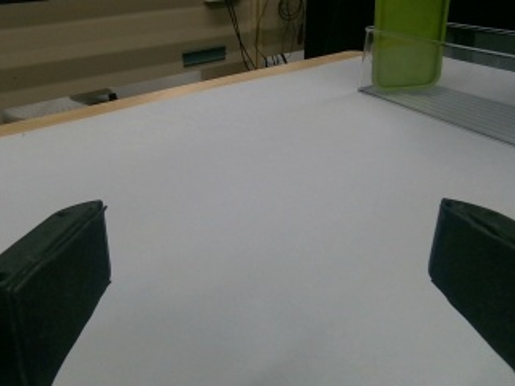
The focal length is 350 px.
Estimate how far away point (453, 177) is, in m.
0.27
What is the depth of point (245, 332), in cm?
16.9
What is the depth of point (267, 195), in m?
0.26
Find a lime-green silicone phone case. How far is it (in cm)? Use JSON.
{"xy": [406, 58], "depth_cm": 37.0}
